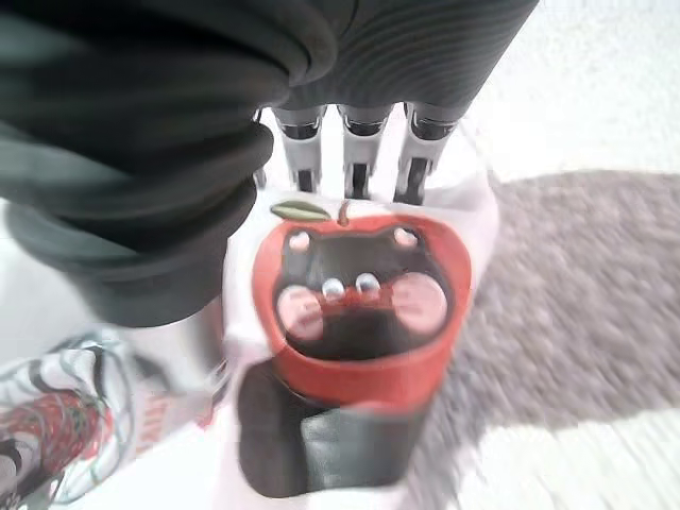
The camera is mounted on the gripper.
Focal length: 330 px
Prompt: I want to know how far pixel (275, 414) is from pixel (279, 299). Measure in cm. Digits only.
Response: 3.8

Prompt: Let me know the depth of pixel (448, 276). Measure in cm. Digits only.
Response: 10.5

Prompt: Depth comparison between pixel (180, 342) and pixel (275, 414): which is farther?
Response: pixel (275, 414)

